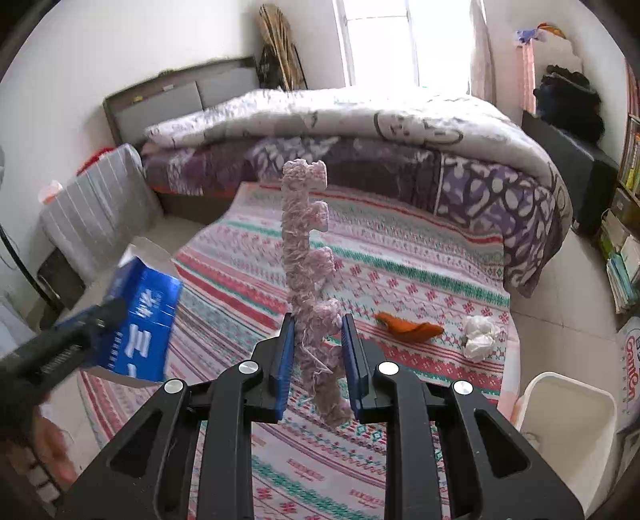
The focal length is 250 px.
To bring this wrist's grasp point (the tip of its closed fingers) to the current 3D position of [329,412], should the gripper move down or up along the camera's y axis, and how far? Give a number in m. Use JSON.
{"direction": "down", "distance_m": 0.041}

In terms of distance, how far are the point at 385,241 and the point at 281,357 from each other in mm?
346

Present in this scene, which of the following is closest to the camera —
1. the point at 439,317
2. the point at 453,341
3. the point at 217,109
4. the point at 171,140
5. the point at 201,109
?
the point at 453,341

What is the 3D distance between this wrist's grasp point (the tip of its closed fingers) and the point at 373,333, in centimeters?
18.2

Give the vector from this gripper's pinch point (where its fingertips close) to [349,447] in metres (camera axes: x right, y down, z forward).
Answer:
(0.028, 0.152, 0.067)

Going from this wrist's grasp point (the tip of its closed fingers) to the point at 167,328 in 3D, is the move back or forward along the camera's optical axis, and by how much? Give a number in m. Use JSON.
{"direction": "forward", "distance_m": 0.038}

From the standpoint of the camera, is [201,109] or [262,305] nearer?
[262,305]

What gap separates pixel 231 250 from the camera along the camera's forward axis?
44.3 centimetres

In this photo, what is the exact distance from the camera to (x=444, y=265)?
1.146ft

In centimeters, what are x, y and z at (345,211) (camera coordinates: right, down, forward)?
(4.9, -9.9, 48.1)

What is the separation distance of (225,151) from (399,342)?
0.786 m

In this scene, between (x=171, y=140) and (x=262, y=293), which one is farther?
(x=171, y=140)

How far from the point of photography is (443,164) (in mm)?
426

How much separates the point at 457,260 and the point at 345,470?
1.100 ft

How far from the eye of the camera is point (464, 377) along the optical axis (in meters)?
0.225

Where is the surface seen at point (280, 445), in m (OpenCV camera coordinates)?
(-0.042, 0.193, 0.205)

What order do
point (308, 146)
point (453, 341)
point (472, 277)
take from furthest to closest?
point (308, 146) > point (472, 277) > point (453, 341)

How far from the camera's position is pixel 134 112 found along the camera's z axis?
1071mm

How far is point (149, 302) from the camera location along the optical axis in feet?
0.539

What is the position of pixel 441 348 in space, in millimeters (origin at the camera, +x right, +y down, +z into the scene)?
(145, 104, 257)

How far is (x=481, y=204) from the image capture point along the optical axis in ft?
1.293

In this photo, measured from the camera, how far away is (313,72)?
2152 mm

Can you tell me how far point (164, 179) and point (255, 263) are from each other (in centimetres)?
93.3

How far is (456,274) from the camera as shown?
0.328 m

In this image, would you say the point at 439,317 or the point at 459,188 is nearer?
the point at 439,317

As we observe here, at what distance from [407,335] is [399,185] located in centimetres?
32.4

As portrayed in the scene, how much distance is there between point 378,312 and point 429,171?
30.9cm
